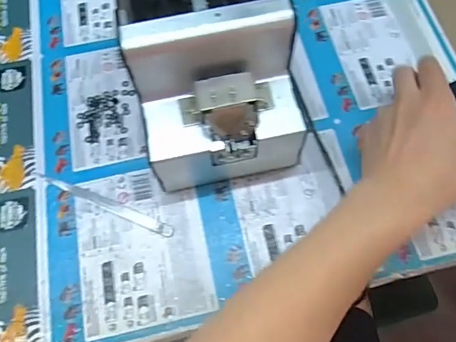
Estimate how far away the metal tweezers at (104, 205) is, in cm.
39.9
